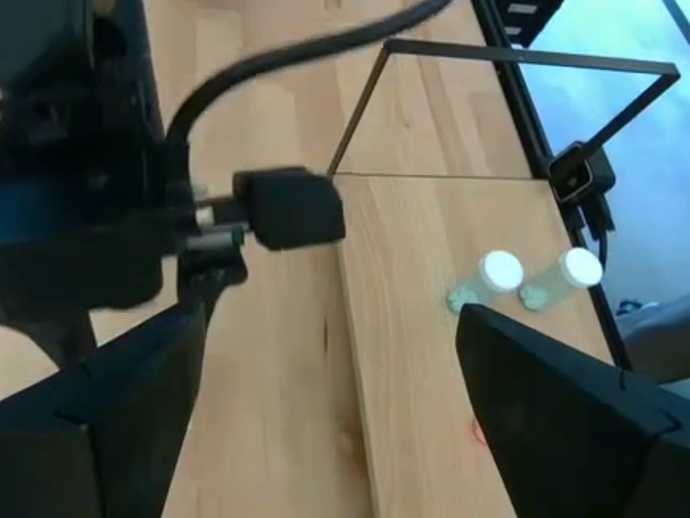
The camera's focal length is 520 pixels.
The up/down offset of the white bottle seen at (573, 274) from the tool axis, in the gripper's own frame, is 8.1 centimeters down.
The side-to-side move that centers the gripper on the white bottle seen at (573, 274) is 17.6 centimeters to the right.
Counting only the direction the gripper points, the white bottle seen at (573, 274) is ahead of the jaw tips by 20.9 centimeters.
